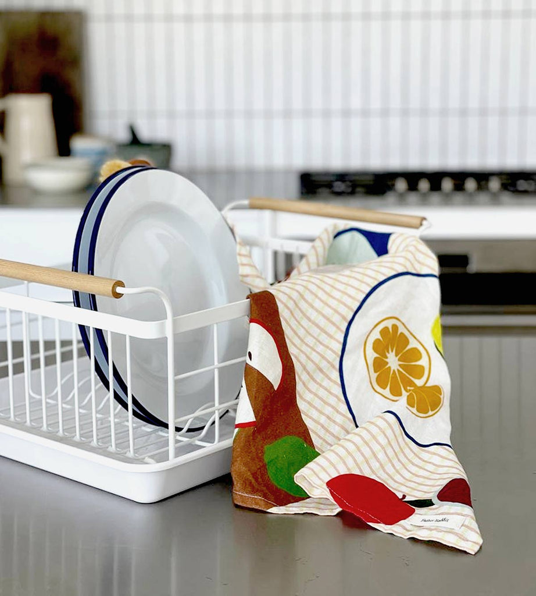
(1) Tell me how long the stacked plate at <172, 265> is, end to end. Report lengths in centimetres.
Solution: It comes to about 27.3 cm.
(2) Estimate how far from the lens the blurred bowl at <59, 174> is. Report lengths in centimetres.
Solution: 298.3 cm, roughly.
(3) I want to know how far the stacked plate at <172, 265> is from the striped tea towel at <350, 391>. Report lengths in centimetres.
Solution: I'd say 24.0 cm.
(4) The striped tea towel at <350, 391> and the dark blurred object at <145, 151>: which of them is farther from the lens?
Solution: The dark blurred object, by depth.
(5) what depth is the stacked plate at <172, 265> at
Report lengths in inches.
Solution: Somewhere near 60.0 in.
